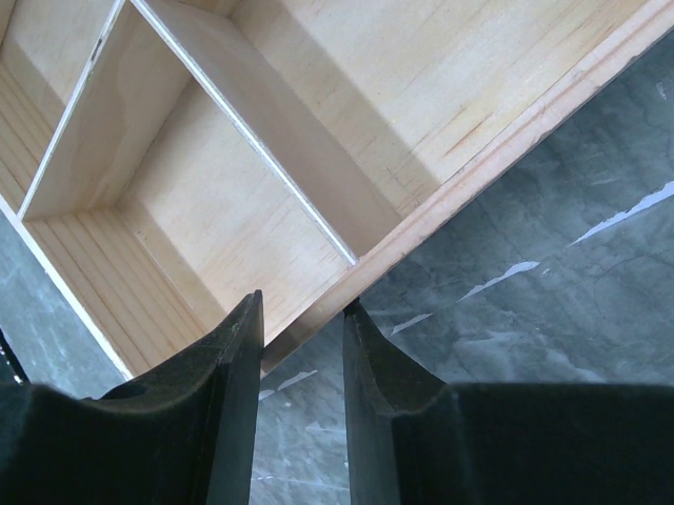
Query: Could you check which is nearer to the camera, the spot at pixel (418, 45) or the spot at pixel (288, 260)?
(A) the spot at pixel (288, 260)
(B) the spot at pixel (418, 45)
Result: B
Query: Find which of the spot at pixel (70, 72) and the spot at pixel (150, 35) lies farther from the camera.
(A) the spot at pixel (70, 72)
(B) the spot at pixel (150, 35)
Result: A
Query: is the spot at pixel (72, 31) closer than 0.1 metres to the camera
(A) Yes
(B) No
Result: B
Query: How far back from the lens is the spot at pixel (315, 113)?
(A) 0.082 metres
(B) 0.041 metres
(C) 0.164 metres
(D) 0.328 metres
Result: C
